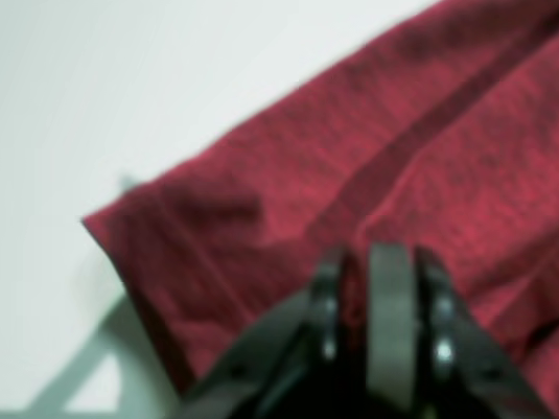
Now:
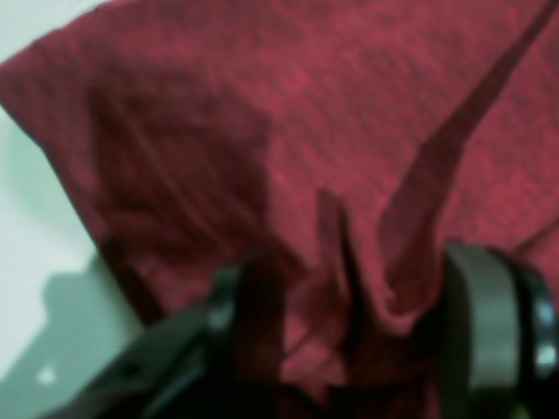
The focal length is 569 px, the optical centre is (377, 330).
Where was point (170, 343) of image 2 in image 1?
on the gripper
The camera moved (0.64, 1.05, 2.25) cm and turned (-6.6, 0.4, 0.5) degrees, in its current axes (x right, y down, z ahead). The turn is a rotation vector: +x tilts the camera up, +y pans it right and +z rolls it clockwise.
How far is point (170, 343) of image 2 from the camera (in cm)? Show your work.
Match in image 1: it moves with the camera, so can't triangulate
Estimated depth ≈ 9.1 cm
